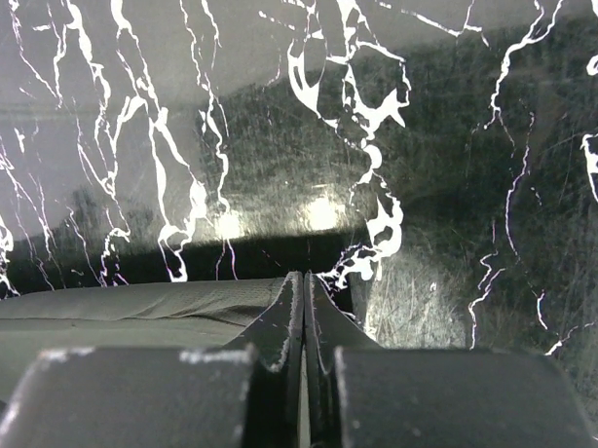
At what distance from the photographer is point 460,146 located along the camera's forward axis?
0.148 metres

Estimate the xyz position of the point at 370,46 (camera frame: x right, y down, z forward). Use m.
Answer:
(0.029, -0.071, 0.153)

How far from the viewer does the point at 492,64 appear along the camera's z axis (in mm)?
136

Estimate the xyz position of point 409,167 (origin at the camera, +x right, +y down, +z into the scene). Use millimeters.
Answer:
(46, -24, 159)

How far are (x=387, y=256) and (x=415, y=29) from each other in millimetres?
94

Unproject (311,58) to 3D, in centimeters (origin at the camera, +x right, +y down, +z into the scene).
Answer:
(0.5, -7.1, 16.6)

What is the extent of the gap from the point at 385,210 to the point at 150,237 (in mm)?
151

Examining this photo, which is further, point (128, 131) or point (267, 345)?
point (128, 131)

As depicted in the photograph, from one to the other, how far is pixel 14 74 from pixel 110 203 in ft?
0.358

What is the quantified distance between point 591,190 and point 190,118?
181 millimetres

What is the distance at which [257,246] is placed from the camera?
0.674 feet

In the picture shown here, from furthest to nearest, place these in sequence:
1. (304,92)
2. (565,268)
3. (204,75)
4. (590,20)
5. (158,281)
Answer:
1. (158,281)
2. (204,75)
3. (304,92)
4. (565,268)
5. (590,20)

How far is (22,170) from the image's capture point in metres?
0.284

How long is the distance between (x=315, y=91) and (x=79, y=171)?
0.177 meters

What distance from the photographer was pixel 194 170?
211 mm

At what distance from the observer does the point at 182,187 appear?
0.715 ft

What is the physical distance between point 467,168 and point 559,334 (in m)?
0.077

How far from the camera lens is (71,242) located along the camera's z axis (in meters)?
0.281

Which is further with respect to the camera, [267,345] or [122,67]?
[122,67]

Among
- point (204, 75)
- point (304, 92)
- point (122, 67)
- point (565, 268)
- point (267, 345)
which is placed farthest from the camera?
point (122, 67)

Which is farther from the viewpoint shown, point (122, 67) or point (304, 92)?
point (122, 67)

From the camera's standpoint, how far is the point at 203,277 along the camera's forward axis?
23.0 centimetres

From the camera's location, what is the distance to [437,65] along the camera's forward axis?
14.5cm
